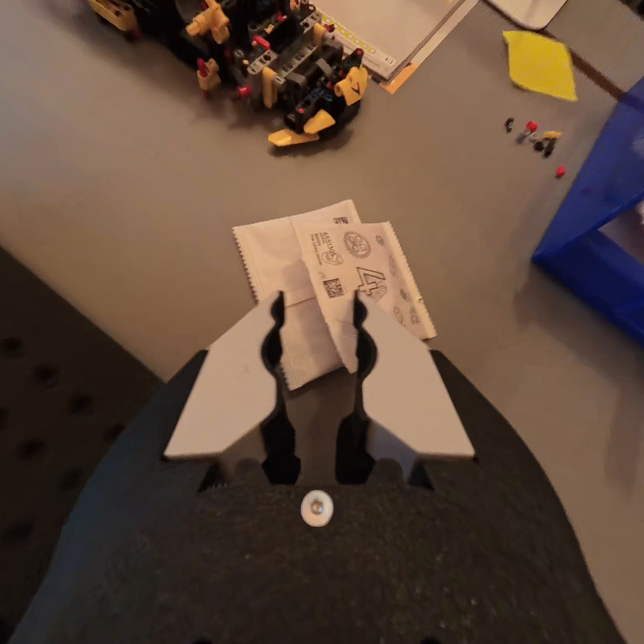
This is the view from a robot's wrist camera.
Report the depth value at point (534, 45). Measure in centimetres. approximately 28.8 centimetres
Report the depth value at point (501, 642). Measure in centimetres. approximately 3.6 centimetres
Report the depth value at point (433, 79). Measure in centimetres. approximately 25.3 centimetres
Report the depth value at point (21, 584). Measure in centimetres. approximately 10.8 centimetres
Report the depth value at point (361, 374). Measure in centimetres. approximately 13.4 centimetres
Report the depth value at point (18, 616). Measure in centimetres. approximately 10.6 centimetres
